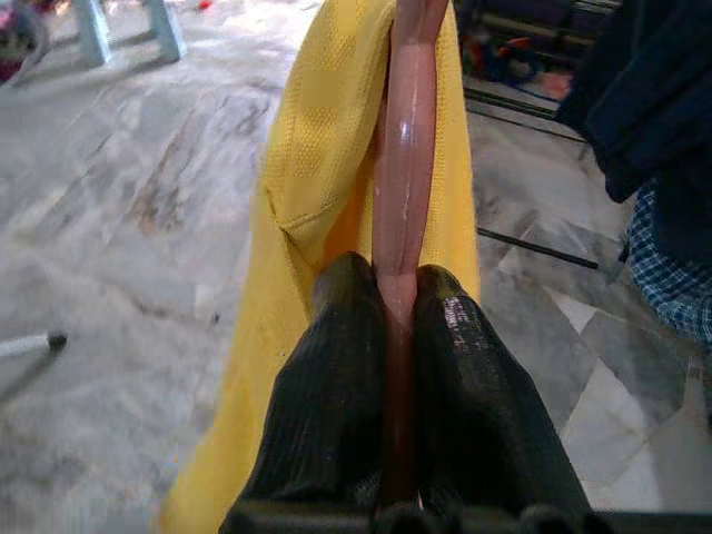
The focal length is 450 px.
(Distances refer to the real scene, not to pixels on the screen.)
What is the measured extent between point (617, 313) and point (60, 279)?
1.261 m

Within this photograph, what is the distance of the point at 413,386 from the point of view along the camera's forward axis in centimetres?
7.4

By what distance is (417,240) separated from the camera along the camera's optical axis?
0.083 meters

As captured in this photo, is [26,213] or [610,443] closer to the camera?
[610,443]

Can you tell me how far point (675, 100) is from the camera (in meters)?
0.498

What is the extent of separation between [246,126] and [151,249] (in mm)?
568

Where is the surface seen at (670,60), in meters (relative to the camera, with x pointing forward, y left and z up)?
(0.490, -0.341, 0.218)

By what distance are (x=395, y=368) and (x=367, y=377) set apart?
0.014 metres

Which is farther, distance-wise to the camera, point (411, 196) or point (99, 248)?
point (99, 248)

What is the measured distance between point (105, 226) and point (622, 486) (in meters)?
1.205

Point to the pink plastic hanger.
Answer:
(406, 167)

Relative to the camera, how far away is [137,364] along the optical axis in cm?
85.6

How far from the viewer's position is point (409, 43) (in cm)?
7.8

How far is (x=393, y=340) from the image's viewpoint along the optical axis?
77mm

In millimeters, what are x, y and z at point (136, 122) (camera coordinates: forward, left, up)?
(1364, 667, 421)

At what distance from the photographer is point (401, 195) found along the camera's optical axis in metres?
0.083

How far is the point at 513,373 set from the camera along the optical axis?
62 millimetres

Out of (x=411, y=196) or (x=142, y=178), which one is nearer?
(x=411, y=196)
